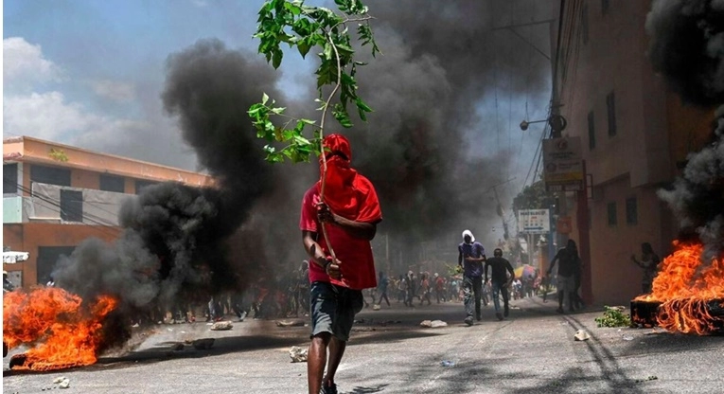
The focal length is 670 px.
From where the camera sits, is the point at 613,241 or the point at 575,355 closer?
the point at 575,355

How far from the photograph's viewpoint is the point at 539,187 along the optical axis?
36781 mm

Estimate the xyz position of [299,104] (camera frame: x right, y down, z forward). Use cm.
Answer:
(-117, -172, 1252)

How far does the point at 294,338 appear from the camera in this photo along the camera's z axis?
901 cm

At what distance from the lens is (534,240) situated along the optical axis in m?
45.5

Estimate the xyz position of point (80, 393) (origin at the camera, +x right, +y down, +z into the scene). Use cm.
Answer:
(-212, 148, 505)

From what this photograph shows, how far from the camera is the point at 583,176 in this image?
51.8 ft

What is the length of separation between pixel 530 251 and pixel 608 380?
135 ft

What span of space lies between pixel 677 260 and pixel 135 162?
20.5 m

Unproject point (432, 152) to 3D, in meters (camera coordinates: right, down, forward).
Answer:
(1.37, -0.86, 13.07)

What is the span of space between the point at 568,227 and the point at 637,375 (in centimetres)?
1425

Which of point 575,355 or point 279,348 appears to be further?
point 279,348

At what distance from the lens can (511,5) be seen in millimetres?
17641

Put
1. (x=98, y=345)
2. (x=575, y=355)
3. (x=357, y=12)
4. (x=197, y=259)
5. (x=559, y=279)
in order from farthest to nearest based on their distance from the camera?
(x=559, y=279) > (x=197, y=259) > (x=98, y=345) > (x=575, y=355) > (x=357, y=12)

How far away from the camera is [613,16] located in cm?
1416

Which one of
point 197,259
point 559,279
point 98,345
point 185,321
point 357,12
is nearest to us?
point 357,12

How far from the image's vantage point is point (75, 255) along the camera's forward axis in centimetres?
764

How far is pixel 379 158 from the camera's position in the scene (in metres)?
11.5

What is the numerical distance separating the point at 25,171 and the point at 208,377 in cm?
1925

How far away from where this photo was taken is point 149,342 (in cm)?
972

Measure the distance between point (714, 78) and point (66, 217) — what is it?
2115cm

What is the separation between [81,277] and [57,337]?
0.76m

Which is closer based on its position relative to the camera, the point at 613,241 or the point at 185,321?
the point at 185,321
